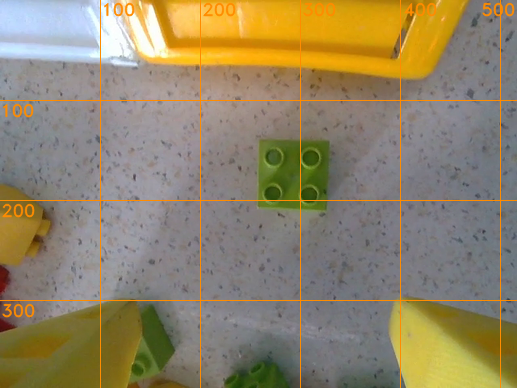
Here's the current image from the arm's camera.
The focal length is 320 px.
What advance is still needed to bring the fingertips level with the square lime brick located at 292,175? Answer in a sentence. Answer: Measured along the approach axis, the fingertips are short of the square lime brick located at 292,175 by 62 millimeters.
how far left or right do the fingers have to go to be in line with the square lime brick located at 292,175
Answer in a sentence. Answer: With respect to the gripper tips, the lateral displacement of the square lime brick located at 292,175 is 13 millimeters to the right.
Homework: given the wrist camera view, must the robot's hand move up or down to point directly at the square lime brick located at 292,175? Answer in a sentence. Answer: To point straight at the square lime brick located at 292,175, the robot's hand shifts in its camera picture up.
